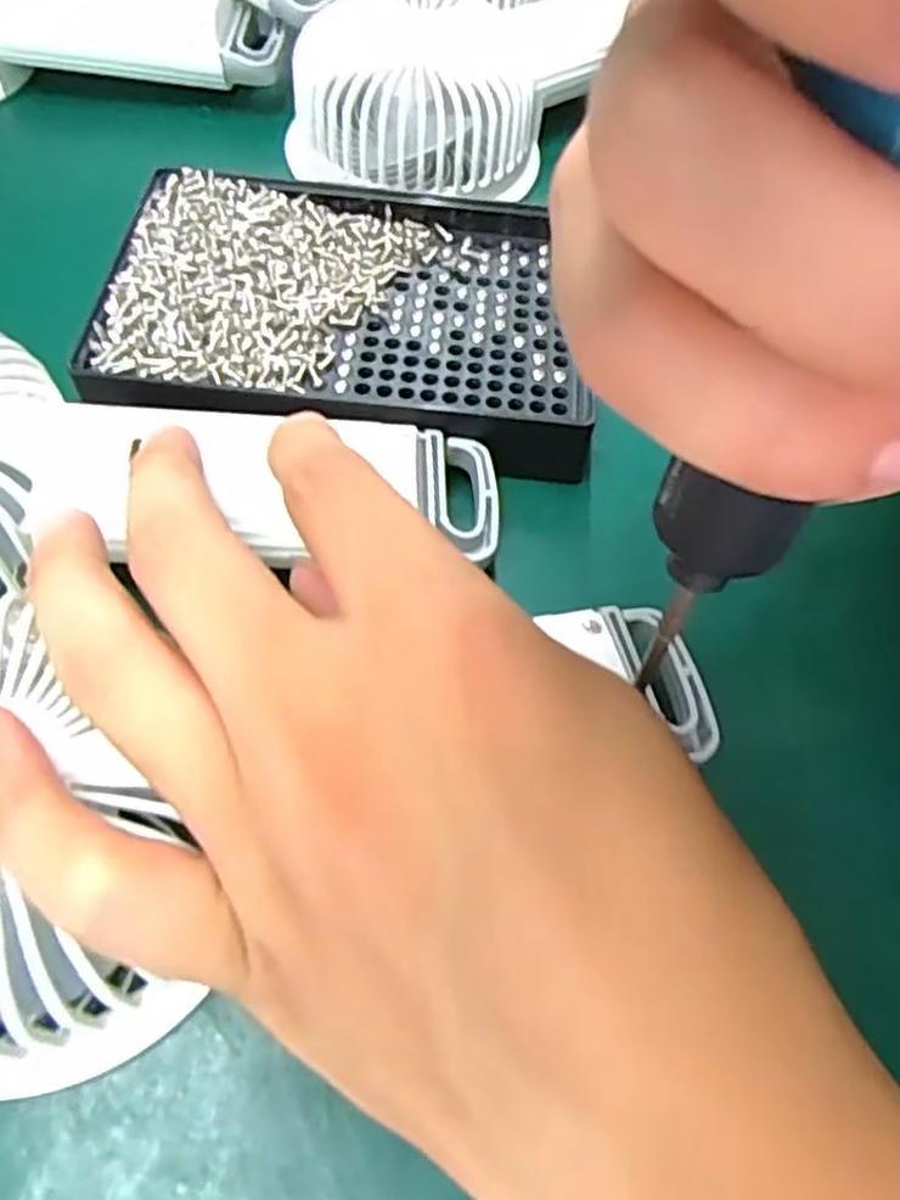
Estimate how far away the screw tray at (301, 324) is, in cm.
23.8
